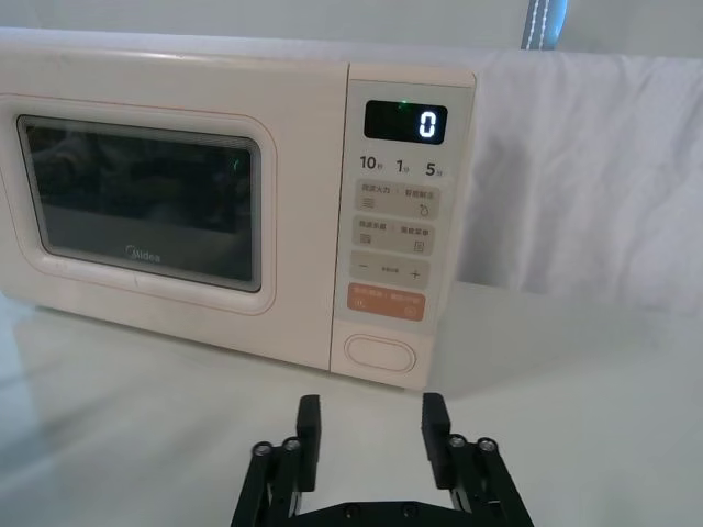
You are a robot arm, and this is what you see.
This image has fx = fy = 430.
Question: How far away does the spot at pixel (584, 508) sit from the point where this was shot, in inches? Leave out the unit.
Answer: 11.0

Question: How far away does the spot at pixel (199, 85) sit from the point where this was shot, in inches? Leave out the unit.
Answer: 12.0

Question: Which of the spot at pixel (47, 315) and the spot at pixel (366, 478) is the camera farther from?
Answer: spot at pixel (47, 315)

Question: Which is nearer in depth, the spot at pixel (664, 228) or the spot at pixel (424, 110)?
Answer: spot at pixel (424, 110)

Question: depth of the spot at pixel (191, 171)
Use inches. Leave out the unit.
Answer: 13.2

